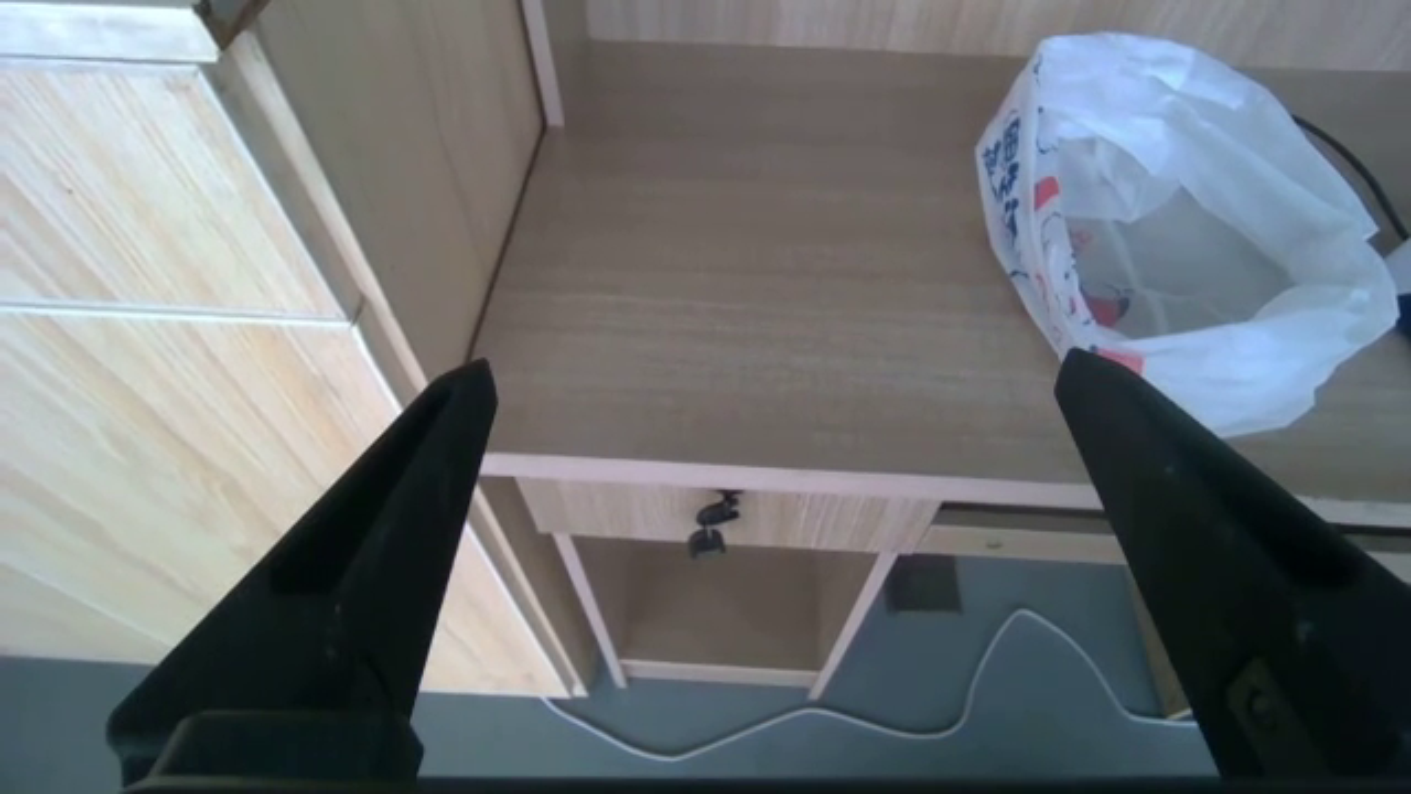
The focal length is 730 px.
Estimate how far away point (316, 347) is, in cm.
38.1
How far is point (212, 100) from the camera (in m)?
0.264
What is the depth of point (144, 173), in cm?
29.3
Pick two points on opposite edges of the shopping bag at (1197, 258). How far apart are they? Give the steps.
Real span ≈ 27.7 cm
Edge pixels: (1016, 77), (1323, 384)
Apparent span = √((1323 - 1016)² + (384 - 77)²) = 434 px
